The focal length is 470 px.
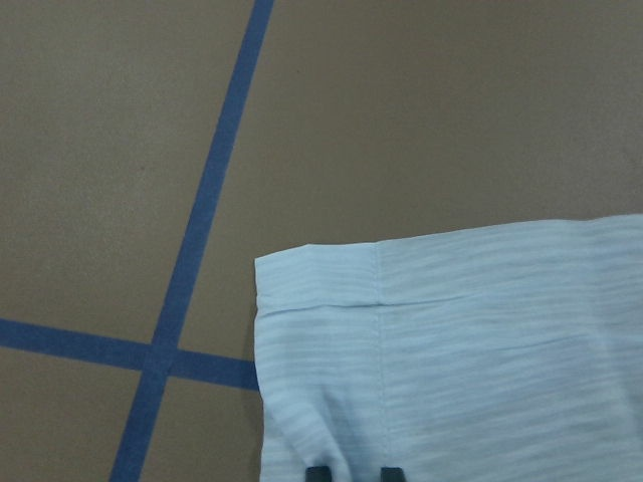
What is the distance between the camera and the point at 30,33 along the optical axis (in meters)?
0.237

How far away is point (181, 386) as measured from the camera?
6.72 inches

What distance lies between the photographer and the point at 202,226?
19.6 cm

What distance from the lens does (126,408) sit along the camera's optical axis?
167 mm

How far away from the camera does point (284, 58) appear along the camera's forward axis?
0.760 feet

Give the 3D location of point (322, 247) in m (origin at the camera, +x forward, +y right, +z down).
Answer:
(0.190, 0.000, 0.002)

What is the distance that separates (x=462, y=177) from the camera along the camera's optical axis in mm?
206

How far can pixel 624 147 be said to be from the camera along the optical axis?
0.700 ft

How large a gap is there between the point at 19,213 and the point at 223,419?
12.3 cm

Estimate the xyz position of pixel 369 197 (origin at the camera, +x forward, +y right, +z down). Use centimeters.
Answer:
(20.2, 2.0, -2.0)

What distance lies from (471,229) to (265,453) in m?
0.118

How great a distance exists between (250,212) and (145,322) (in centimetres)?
6.1

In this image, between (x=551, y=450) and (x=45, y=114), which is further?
(x=45, y=114)

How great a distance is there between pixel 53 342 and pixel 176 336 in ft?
0.151

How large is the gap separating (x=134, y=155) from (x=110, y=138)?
0.050ft

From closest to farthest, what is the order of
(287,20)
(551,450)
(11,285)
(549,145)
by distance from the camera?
(551,450), (11,285), (549,145), (287,20)

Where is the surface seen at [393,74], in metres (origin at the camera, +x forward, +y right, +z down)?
(0.228, 0.035, -0.083)

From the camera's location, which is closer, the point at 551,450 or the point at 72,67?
the point at 551,450

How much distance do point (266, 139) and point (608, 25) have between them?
0.622 ft

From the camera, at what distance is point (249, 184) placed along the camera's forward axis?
0.204m

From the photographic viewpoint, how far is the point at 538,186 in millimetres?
205

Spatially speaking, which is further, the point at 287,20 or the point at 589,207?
the point at 287,20

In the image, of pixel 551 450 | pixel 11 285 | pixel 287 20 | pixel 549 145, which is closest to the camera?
pixel 551 450
